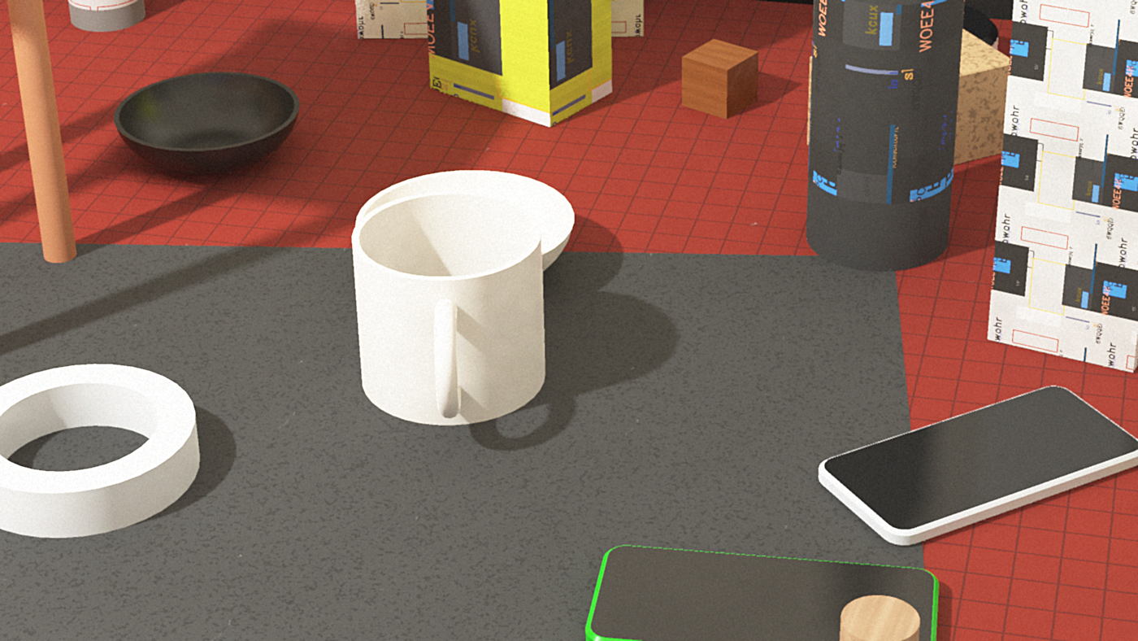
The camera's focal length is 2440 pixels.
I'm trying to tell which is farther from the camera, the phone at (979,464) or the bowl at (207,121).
The bowl.
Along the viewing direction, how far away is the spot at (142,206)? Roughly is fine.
1.4 metres.
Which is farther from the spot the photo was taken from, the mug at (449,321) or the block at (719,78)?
The block.
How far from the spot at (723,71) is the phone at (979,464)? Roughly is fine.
0.4 metres.
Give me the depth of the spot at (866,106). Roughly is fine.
1.2 metres.
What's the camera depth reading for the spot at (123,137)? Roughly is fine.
1.4 metres.
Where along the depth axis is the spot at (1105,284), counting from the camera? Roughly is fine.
1.2 metres.
